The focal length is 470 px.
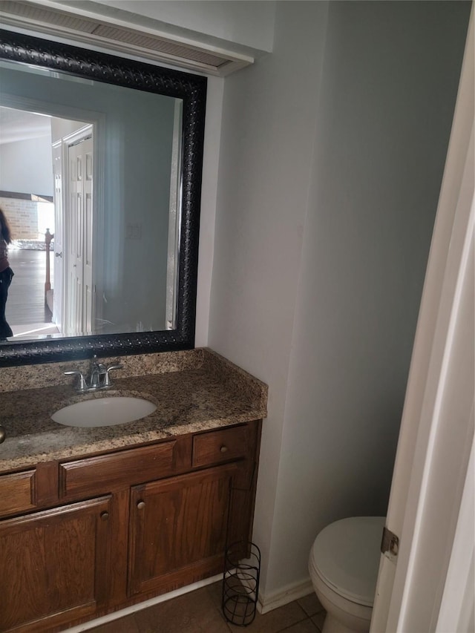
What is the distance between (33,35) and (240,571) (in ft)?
7.20

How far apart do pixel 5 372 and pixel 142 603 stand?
1040 millimetres

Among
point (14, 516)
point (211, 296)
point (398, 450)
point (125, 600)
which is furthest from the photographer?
point (211, 296)

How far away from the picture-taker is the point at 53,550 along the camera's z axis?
1540 mm

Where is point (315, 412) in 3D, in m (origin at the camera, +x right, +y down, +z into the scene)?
(0.30, 0.37, 1.78)

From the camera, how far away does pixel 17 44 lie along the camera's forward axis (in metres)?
1.59

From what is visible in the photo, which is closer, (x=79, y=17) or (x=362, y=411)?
(x=79, y=17)

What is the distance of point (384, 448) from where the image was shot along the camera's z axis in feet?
6.66

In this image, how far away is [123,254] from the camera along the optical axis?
6.44 ft

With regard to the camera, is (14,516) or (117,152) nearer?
(14,516)

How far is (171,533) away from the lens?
1768mm

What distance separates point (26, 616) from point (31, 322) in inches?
40.1

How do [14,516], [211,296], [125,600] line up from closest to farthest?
[14,516]
[125,600]
[211,296]

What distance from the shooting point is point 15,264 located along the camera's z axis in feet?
5.79

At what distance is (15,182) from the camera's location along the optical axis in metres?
1.68

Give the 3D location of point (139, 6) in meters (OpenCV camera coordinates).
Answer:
(-0.31, -0.97, 1.46)

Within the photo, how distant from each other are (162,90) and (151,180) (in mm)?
357

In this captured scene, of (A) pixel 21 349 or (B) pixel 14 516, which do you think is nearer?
(B) pixel 14 516

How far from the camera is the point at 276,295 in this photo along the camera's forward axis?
1.71m

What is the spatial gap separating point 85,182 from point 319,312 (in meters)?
1.03

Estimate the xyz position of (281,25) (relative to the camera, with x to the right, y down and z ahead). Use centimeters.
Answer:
(15, -101, 162)

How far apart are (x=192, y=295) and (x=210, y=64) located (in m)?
0.95

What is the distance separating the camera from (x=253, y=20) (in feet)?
5.31
